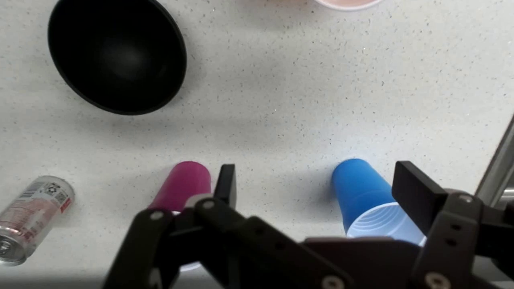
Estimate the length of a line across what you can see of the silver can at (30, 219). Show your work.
Actual size ≈ 5.5 cm
Edges: (10, 203), (47, 233)
Apparent size = √((47 - 10)² + (233 - 203)²) = 48 px
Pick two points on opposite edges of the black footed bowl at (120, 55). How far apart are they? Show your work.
Actual size ≈ 12.3 cm
Edges: (52, 57), (186, 57)
Apparent size = 186 - 52 = 134 px
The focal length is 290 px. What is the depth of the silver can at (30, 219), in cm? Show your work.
Distance from the camera = focal length × actual size / apparent size = 290 × 5.5 / 48 = 33.2 cm
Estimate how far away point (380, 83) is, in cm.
36.1
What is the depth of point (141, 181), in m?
0.418
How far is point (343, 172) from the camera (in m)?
0.396
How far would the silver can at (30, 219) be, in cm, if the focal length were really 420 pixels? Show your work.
Distance from the camera = focal length × actual size / apparent size = 420 × 5.5 / 48 = 48.1 cm
